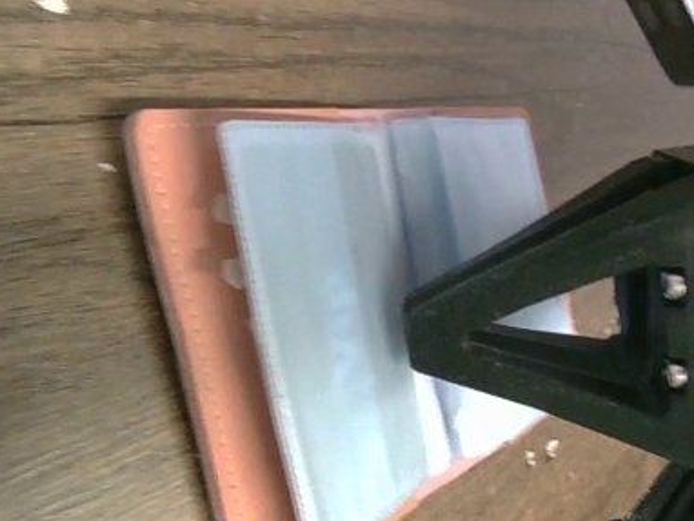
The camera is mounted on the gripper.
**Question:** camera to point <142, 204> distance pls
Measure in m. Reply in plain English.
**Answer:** From the viewpoint of this photo, point <142, 204> is 0.140 meters away.

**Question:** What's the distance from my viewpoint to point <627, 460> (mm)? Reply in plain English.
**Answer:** In camera coordinates, point <627, 460> has a depth of 286 millimeters.

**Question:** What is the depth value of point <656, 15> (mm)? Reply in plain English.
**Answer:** From where the picture was taken, point <656, 15> is about 164 millimeters away.

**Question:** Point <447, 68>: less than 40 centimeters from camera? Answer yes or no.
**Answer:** yes

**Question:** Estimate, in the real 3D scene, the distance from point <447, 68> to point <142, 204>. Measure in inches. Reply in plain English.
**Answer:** The real-world distance between point <447, 68> and point <142, 204> is approximately 4.8 inches.

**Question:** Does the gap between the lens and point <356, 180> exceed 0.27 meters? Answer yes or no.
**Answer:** no

